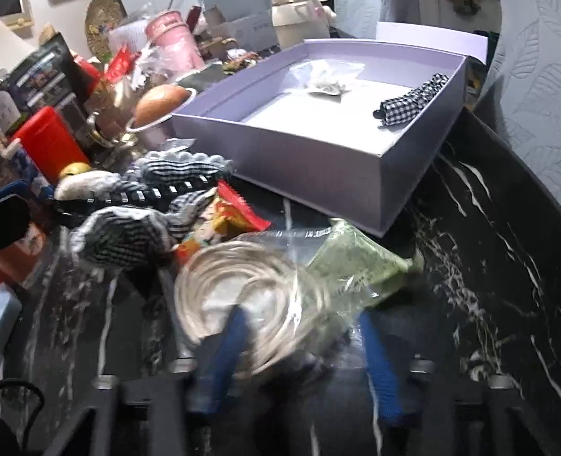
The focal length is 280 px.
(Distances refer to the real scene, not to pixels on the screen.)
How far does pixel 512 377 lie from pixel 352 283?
98 millimetres

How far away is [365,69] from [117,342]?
1.245 feet

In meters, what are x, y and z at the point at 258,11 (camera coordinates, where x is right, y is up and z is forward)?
(-0.073, 0.590, 0.586)

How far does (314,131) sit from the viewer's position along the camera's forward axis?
0.818ft

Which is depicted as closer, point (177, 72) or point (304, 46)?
point (304, 46)

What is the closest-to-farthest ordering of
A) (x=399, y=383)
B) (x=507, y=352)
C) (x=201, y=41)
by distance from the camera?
(x=399, y=383) → (x=507, y=352) → (x=201, y=41)

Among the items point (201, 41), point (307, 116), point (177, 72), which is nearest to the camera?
point (307, 116)

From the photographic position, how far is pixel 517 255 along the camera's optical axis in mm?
121

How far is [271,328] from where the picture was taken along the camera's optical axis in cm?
11.0

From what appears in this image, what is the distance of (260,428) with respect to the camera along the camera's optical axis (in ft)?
0.35

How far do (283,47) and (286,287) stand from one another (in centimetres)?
48.2

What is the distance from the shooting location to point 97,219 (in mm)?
130

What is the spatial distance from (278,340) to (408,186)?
0.12 metres

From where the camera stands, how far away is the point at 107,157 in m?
0.41

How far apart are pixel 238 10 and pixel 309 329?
75.0cm

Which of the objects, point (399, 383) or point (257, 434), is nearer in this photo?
point (399, 383)

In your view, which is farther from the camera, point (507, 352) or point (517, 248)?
point (517, 248)

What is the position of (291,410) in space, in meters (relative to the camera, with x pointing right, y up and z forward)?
(0.004, -0.086, 0.110)

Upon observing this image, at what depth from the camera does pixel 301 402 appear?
0.367 feet

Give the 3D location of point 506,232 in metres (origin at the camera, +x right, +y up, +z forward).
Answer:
(0.143, -0.001, 0.133)

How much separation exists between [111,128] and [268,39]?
0.44 meters

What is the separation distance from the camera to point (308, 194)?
7.14 inches

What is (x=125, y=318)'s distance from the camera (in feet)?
0.57
